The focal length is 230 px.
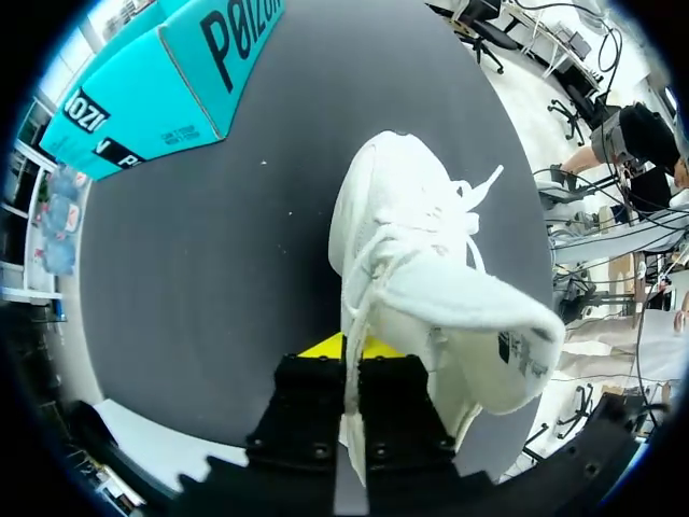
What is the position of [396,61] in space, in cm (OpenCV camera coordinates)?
(6.9, -27.8, 23.7)

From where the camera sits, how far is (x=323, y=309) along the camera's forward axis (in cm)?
18.5

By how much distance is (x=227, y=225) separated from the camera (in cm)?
18.6

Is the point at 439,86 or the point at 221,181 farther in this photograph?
the point at 439,86

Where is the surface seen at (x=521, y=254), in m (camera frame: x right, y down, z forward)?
(0.206, 0.002, 0.214)

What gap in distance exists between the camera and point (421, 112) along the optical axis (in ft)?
0.736

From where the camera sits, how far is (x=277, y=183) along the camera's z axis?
19.6 cm

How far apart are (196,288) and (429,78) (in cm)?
38.8

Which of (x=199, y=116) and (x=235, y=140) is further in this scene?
(x=235, y=140)

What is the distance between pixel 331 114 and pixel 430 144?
4.43 inches

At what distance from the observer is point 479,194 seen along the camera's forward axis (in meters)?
0.215

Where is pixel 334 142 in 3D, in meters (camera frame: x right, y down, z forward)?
(-0.015, -0.110, 0.206)

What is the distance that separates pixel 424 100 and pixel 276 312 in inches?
11.56

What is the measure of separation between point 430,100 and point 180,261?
1.119 ft

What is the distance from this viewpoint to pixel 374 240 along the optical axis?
114 mm

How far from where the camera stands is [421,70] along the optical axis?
0.239 metres

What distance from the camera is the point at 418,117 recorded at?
0.729ft

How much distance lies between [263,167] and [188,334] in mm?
179

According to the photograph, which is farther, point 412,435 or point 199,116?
point 199,116

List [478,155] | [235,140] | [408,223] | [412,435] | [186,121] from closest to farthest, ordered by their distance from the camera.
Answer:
[412,435], [408,223], [186,121], [235,140], [478,155]

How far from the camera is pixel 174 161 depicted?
189mm

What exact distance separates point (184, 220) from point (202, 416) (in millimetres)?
209

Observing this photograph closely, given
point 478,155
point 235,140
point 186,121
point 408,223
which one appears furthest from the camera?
point 478,155
